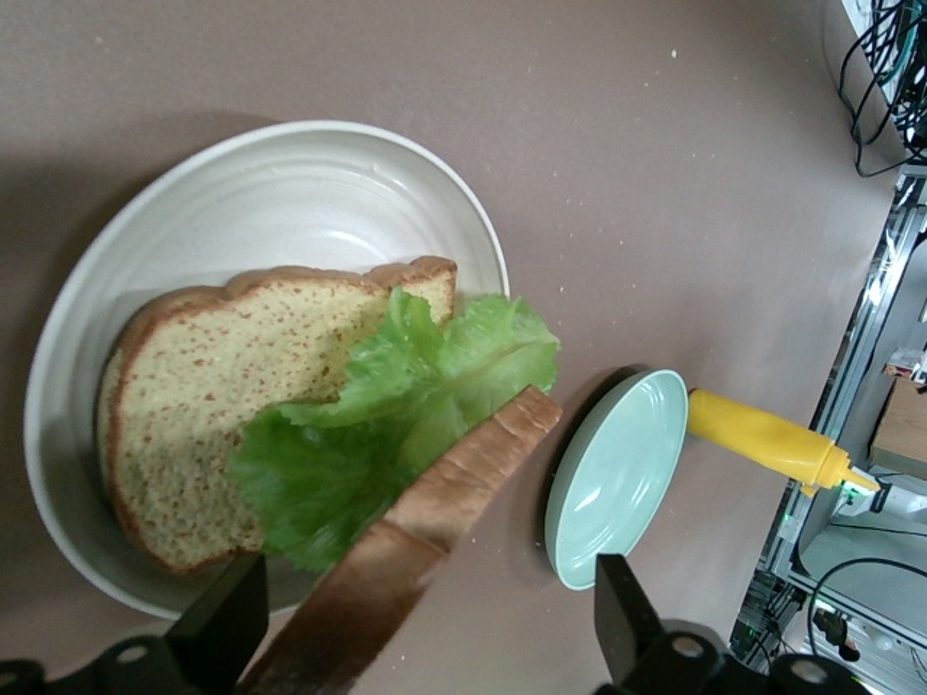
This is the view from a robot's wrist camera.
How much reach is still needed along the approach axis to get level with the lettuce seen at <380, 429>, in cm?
5.9 centimeters
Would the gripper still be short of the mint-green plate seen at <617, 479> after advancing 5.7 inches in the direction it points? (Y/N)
Y
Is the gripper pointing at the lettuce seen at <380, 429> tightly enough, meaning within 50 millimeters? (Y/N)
Y
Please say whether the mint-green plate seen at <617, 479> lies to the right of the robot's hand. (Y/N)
Y
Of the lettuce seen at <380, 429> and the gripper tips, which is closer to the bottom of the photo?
the gripper tips
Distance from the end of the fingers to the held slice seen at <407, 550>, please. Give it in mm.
22 millimeters
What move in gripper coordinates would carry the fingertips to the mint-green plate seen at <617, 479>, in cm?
right by 14.7 centimeters; down by 8.5 centimeters; forward by 34.6 centimeters
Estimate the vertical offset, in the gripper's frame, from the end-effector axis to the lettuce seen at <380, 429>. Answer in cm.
up by 2.8 centimeters
